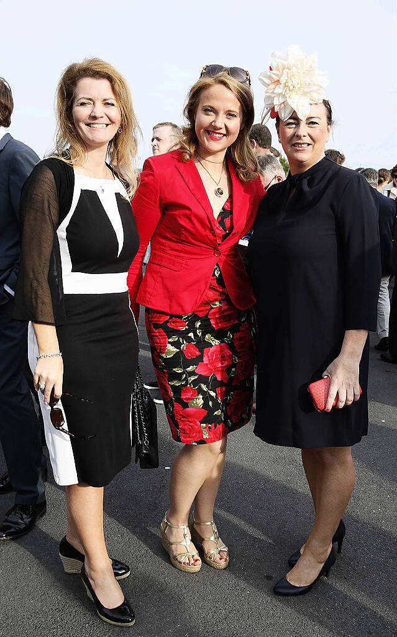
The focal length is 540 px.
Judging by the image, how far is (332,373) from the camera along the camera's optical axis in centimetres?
194

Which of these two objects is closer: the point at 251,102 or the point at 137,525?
the point at 251,102

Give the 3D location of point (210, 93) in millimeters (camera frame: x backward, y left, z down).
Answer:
(-2174, -50, -911)

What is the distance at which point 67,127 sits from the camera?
192 cm

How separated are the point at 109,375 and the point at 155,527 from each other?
3.63 ft

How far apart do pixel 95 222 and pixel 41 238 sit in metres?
0.21

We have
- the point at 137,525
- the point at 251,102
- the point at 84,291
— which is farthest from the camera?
the point at 137,525

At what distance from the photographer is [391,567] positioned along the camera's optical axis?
238 cm

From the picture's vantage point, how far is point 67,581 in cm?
230

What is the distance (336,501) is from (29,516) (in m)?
1.50

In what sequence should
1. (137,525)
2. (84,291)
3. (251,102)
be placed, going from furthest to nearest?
(137,525), (251,102), (84,291)

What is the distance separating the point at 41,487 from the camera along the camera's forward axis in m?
2.75

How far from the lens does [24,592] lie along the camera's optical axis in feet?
7.30

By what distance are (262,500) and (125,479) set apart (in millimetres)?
800

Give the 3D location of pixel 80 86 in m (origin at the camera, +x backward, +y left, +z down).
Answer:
(-1.91, 0.42, -0.82)

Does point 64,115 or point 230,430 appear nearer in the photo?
point 64,115

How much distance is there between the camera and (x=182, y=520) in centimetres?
241

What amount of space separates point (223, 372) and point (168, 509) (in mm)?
790

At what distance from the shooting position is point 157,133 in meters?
4.96

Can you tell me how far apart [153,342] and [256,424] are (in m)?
0.55

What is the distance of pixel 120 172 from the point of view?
2.10 m

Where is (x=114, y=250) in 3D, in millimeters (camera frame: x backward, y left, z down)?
(-1899, 297, -242)

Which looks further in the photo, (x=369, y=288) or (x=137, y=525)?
(x=137, y=525)
